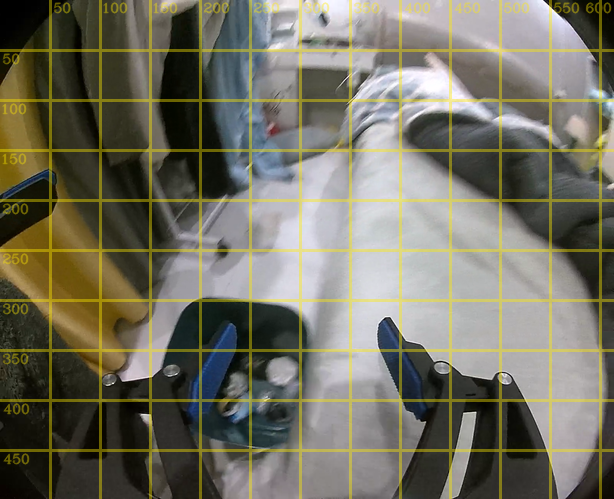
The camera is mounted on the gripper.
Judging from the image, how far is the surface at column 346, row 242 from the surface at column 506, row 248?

Approx. 23.8 centimetres.

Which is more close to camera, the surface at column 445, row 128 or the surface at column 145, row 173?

The surface at column 445, row 128.

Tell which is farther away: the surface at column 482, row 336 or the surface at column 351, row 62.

The surface at column 351, row 62.

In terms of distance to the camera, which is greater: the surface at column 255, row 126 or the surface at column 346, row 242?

The surface at column 255, row 126.

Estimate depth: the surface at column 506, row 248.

Approx. 24.1 centimetres.

